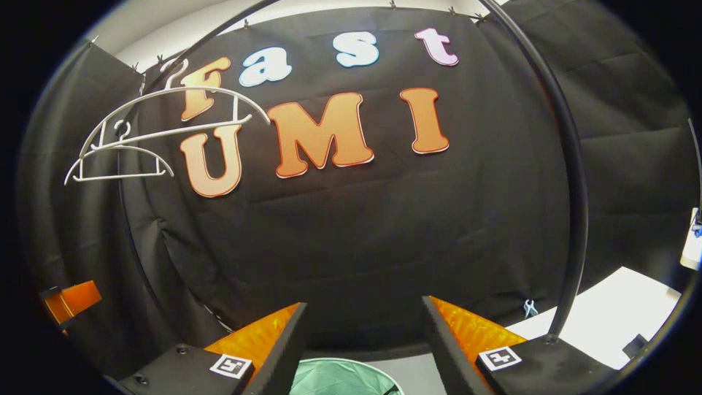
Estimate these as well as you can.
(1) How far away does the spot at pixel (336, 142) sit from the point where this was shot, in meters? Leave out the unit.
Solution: 0.848
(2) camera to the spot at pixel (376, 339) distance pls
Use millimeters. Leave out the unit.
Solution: 963
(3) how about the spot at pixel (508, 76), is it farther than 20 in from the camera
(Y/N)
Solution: Y
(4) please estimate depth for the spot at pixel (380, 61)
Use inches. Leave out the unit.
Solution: 32.8
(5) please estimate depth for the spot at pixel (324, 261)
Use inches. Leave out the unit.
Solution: 35.3
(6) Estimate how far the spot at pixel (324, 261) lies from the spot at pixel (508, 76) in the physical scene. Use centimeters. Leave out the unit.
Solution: 135.4
